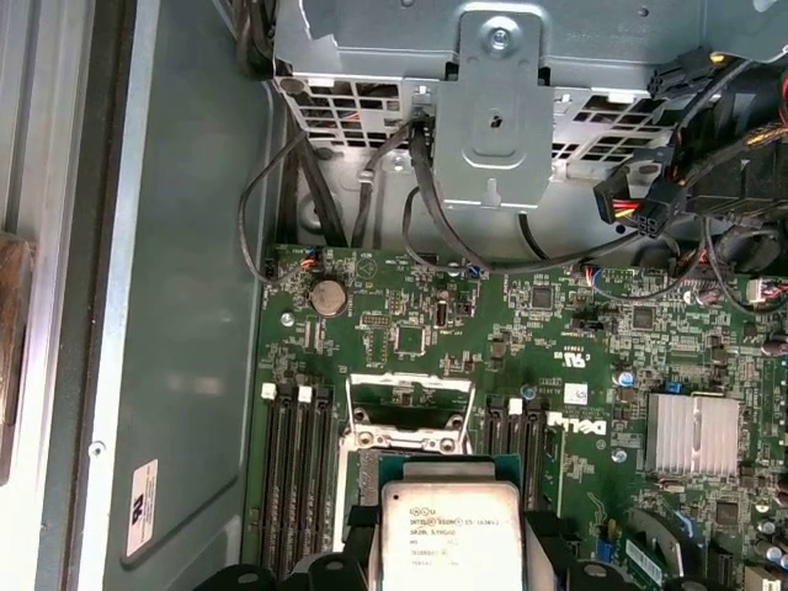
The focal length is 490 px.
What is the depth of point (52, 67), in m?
0.32
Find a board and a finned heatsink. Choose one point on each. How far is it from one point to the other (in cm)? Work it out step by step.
Board: at (537, 335), depth ≈ 27.9 cm
Finned heatsink: at (693, 430), depth ≈ 26.3 cm
Difference in the image plane ≈ 9.6 cm
Depth difference = 27.9 - 26.3 = 1.6 cm
Total distance = √(difference in the image plane² + depth difference²) = √(9.6² + 1.6²) = 9.7 cm
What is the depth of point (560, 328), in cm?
27.9
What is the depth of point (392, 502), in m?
0.14
